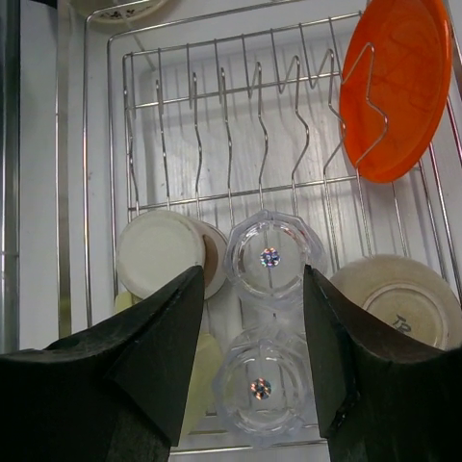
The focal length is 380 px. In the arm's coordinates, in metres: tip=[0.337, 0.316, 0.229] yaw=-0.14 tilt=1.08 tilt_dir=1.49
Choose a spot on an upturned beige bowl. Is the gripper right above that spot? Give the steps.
Upturned beige bowl: pixel (402, 302)
Where the gripper would land: (275, 289)
Gap right in the picture ≈ 0.086 m
Gap up in the picture ≈ -0.008 m
Picture right, in the arm's axes = (cos(yaw), sin(yaw)) = (cos(-0.14), sin(-0.14)) = (0.990, -0.140)
Picture up, in the arm's axes = (-sin(yaw), cos(yaw)) = (0.140, 0.990)
Move = gap right × picture right + gap up × picture up = 0.086 × (0.990, -0.140) + (-0.008) × (0.140, 0.990) = (0.084, -0.020) m
Goal = tip + move = (0.337, 0.316) + (0.084, -0.020) = (0.421, 0.296) m
Length of the move = √(0.084² + (-0.020)²) = 0.086 m
Lined up (within 0.02 m)? 0.086 ≥ 0.02, so no
